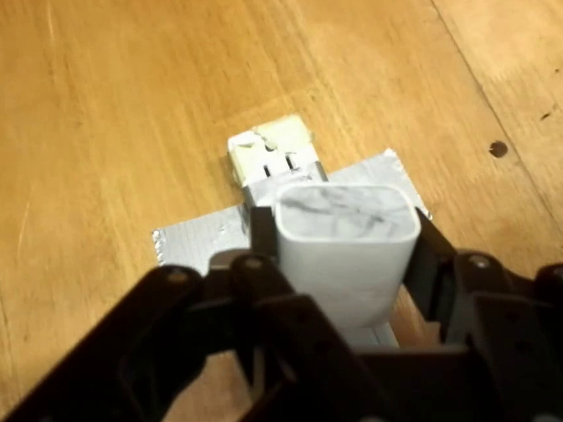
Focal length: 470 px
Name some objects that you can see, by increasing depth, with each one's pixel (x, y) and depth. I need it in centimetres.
1. white power strip: [258, 153]; 25.6 cm
2. silver duct tape: [192, 243]; 27.5 cm

